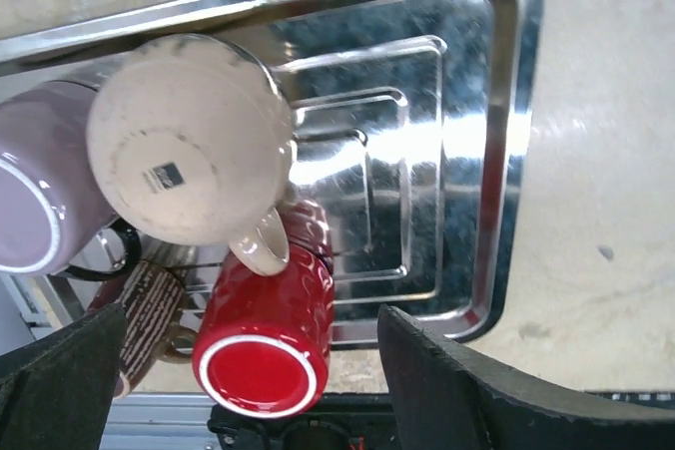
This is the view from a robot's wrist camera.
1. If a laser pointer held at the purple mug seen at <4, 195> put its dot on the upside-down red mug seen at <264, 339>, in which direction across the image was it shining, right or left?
right
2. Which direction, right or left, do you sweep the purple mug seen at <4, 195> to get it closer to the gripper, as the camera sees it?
right
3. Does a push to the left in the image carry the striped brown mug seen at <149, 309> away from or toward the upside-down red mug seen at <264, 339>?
away from
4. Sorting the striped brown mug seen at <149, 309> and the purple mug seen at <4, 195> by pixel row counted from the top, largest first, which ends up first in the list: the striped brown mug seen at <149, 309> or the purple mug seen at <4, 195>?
the striped brown mug
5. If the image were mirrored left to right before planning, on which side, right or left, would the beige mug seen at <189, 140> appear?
right
